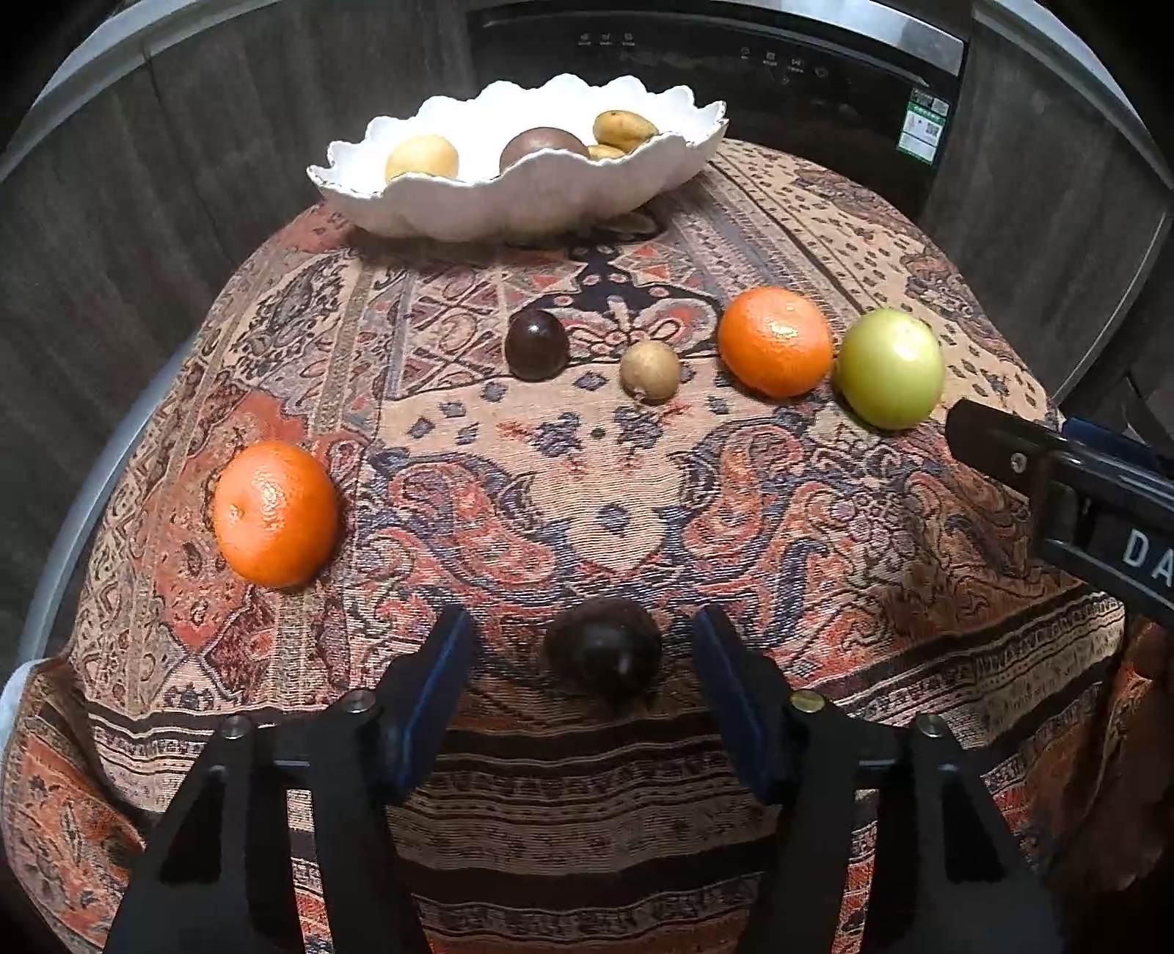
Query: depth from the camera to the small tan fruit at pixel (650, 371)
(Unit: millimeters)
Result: 154 millimeters
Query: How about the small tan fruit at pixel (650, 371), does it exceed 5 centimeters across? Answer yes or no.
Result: no
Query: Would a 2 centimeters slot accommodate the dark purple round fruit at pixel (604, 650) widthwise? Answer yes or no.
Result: no
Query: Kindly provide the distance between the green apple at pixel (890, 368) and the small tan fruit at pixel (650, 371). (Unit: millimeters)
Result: 92 millimeters
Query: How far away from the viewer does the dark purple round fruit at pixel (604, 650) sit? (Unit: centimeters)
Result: 10.4 centimeters
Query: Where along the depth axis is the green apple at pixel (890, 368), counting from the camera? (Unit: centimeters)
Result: 13.4 centimeters
